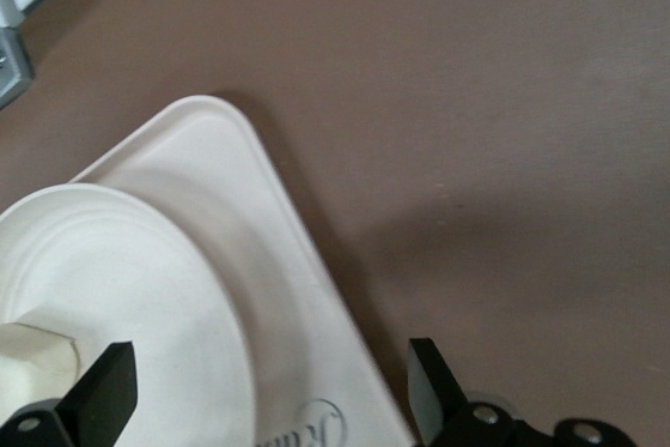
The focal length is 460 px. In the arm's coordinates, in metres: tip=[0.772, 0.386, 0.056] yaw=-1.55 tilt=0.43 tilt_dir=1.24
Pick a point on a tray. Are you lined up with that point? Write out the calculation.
Tray: at (282, 239)
Spot straight below the gripper: (325, 311)
Gap right in the picture ≈ -0.020 m
Gap up in the picture ≈ 0.033 m
Picture right, in the arm's axes = (cos(yaw), sin(yaw)) = (cos(-1.55), sin(-1.55)) = (0.021, -1.000)
Picture up, in the arm's axes = (-sin(yaw), cos(yaw)) = (1.000, 0.021)
Move = gap right × picture right + gap up × picture up = -0.020 × (0.021, -1.000) + 0.033 × (1.000, 0.021) = (0.033, 0.021) m
Goal = tip + move = (0.772, 0.386) + (0.033, 0.021) = (0.805, 0.407) m
Length of the move = √(0.033² + 0.021²) = 0.039 m
Lined up (within 0.02 m)? 0.039 ≥ 0.02, so no
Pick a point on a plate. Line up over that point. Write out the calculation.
Plate: at (121, 273)
Spot straight below the gripper: (325, 311)
Gap right in the picture ≈ -0.117 m
Gap up in the picture ≈ 0.012 m
Picture right, in the arm's axes = (cos(yaw), sin(yaw)) = (cos(-1.55), sin(-1.55)) = (0.021, -1.000)
Picture up, in the arm's axes = (-sin(yaw), cos(yaw)) = (1.000, 0.021)
Move = gap right × picture right + gap up × picture up = -0.117 × (0.021, -1.000) + 0.012 × (1.000, 0.021) = (0.010, 0.117) m
Goal = tip + move = (0.772, 0.386) + (0.010, 0.117) = (0.782, 0.503) m
Length of the move = √(0.010² + 0.117²) = 0.117 m
Lined up to begin with (within 0.02 m)? 0.117 ≥ 0.02, so no
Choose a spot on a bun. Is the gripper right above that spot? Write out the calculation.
Bun: at (13, 361)
Spot straight below the gripper: (325, 311)
Gap right in the picture ≈ -0.151 m
Gap up in the picture ≈ -0.027 m
Picture right, in the arm's axes = (cos(yaw), sin(yaw)) = (cos(-1.55), sin(-1.55)) = (0.021, -1.000)
Picture up, in the arm's axes = (-sin(yaw), cos(yaw)) = (1.000, 0.021)
Move = gap right × picture right + gap up × picture up = -0.151 × (0.021, -1.000) + (-0.027) × (1.000, 0.021) = (-0.030, 0.150) m
Goal = tip + move = (0.772, 0.386) + (-0.030, 0.150) = (0.742, 0.536) m
Length of the move = √((-0.030)² + 0.150²) = 0.153 m
Lined up (within 0.02 m)? 0.153 ≥ 0.02, so no
